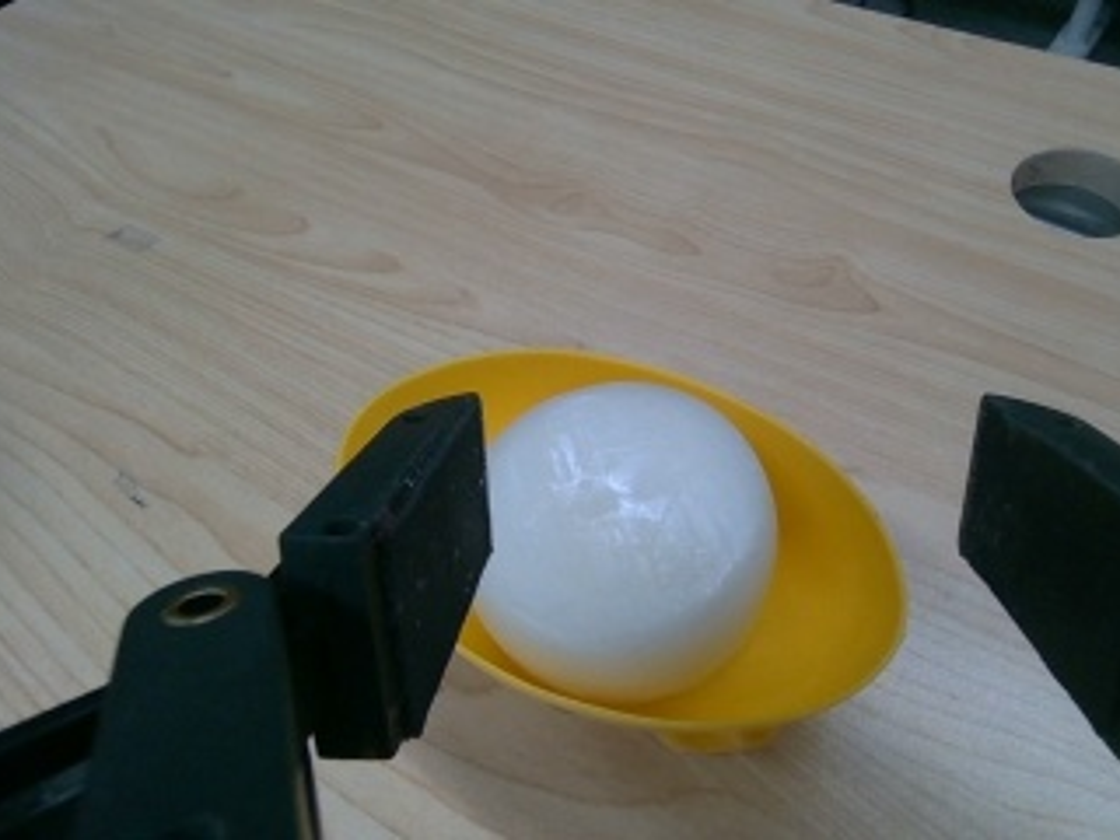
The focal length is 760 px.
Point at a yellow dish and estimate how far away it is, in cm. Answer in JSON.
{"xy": [827, 631], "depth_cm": 15.5}
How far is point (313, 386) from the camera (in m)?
0.255
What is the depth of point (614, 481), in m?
0.151
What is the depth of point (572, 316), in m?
0.266
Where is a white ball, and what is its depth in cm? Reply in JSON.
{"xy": [631, 498], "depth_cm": 14.9}
